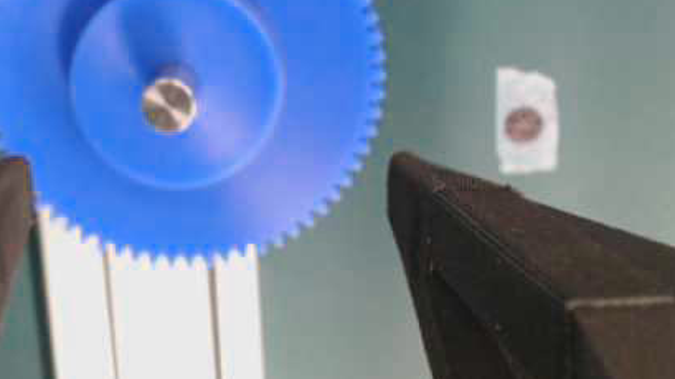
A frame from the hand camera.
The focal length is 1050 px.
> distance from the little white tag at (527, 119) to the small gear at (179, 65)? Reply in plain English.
The small gear at (179, 65) lies at a distance from the little white tag at (527, 119) of about 12.3 centimeters.
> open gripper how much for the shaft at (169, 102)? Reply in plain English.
The real-world width of the shaft at (169, 102) is close to 1.3 centimeters.
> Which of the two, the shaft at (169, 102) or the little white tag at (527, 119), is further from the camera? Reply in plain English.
Looking at the shaft at (169, 102) and the little white tag at (527, 119), the one further back is the little white tag.
